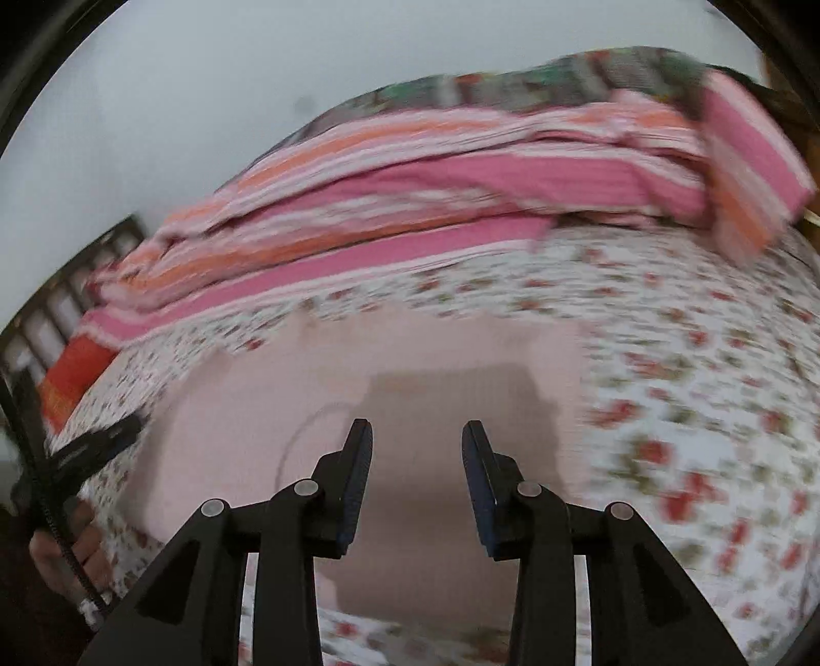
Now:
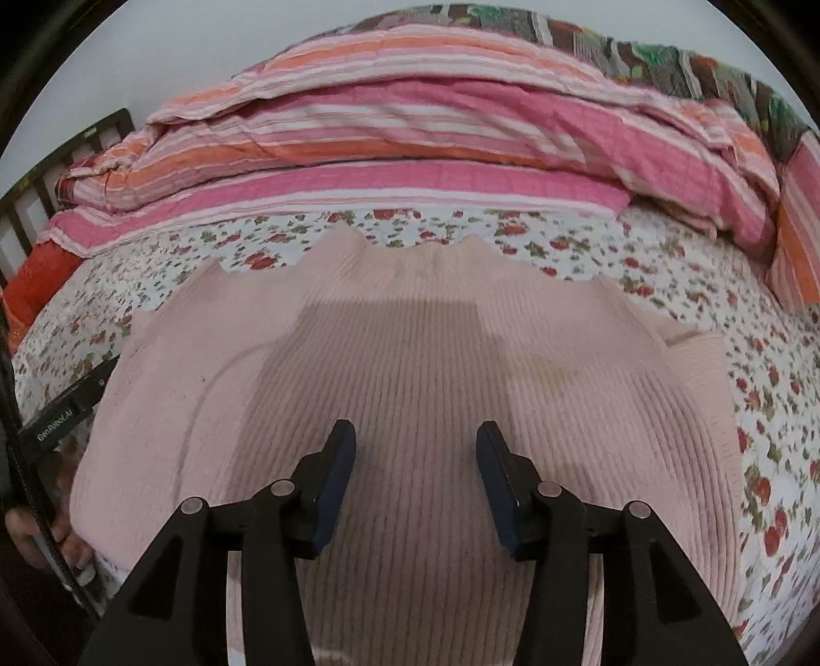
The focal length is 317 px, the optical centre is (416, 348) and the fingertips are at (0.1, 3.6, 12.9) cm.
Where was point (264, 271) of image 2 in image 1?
[256, 350]
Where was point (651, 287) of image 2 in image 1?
[545, 300]
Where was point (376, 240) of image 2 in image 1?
[329, 317]
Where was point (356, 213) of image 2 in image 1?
[319, 298]
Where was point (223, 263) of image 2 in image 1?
[229, 348]
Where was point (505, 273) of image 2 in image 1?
[412, 324]
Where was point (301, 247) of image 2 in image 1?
[280, 330]
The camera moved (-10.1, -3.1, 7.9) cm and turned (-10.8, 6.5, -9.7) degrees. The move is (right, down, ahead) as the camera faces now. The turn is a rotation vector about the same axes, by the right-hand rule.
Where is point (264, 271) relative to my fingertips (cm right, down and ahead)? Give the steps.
Match in image 1: (256, 350)
Lens distortion: too large to triangulate
Depth ≈ 21.7 cm
Right of the camera ≈ -11.6 cm
Down from the camera ≈ -5.9 cm
From the fingertips = (right, down, depth) - fingertips = (-11.6, -5.9, 21.7) - (0.1, 3.6, 12.9) = (-11.7, -9.5, 8.8) cm
Would closing now pinch that exact spot? no
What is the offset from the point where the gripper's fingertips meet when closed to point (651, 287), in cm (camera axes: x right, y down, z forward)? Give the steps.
Match in image 1: (545, 300)
Lens distortion: too large to triangulate
Depth ≈ 21.6 cm
Right of the camera ≈ 20.5 cm
Down from the camera ≈ -5.4 cm
From the fingertips = (right, down, depth) - fingertips = (20.5, -5.4, 21.6) - (0.1, 3.6, 12.9) = (20.4, -9.0, 8.7) cm
Would closing now pinch that exact spot? no
